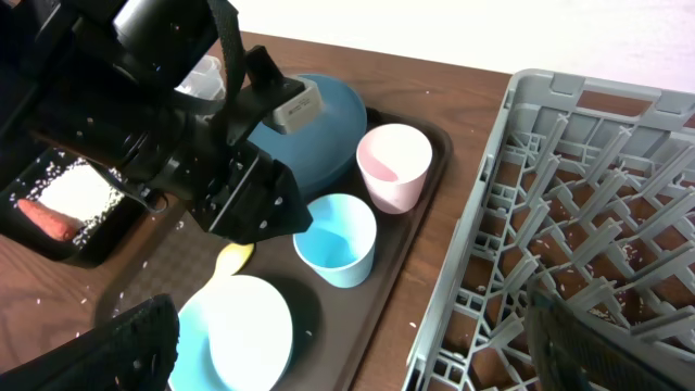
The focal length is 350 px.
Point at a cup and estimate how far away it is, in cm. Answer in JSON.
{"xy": [394, 148], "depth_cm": 38.5}
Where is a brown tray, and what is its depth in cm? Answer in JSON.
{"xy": [337, 313], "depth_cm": 36.1}
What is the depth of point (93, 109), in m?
0.18
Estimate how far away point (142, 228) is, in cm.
45.8
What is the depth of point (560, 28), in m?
0.44
